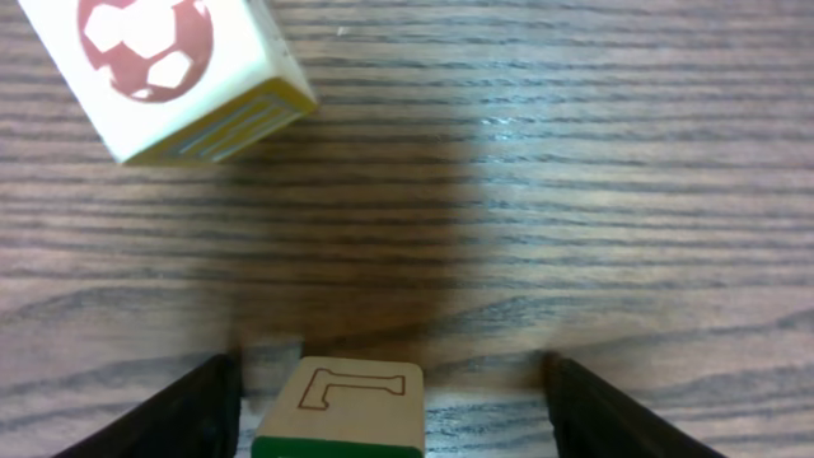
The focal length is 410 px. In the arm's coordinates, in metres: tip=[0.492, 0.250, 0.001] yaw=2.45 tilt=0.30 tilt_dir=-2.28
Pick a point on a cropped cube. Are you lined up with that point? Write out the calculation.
Cropped cube: pixel (346, 412)
Where the gripper would land: (402, 378)
Offset right in the picture ~ -0.010 m
Offset up in the picture ~ 0.002 m
Picture right, in the arm's axes = (cos(yaw), sin(yaw)) = (cos(2.45), sin(2.45)) = (-0.770, 0.638)
Picture up, in the arm's axes = (-sin(yaw), cos(yaw)) = (-0.638, -0.770)
Move = offset right * picture right + offset up * picture up = -0.010 * (-0.770, 0.638) + 0.002 * (-0.638, -0.770) = (0.006, -0.008) m
Goal = tip + move = (0.492, 0.250) + (0.006, -0.008) = (0.498, 0.242) m
Length of the move = sqrt(0.006**2 + (-0.008)**2) = 0.010 m
Lined up (within 0.02 m)? 0.010 < 0.02, so yes
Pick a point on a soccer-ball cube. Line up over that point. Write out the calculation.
Soccer-ball cube: pixel (148, 37)
Where the gripper would land: (402, 378)
Offset right in the picture ~ -0.039 m
Offset up in the picture ~ 0.065 m
Picture right, in the arm's axes = (cos(yaw), sin(yaw)) = (cos(2.45), sin(2.45)) = (-0.770, 0.638)
Picture up, in the arm's axes = (-sin(yaw), cos(yaw)) = (-0.638, -0.770)
Move = offset right * picture right + offset up * picture up = -0.039 * (-0.770, 0.638) + 0.065 * (-0.638, -0.770) = (-0.011, -0.075) m
Goal = tip + move = (0.492, 0.250) + (-0.011, -0.075) = (0.481, 0.175) m
Length of the move = sqrt((-0.011)**2 + (-0.075)**2) = 0.076 m
Lined up already (within 0.02 m)? 0.076 >= 0.02, so no
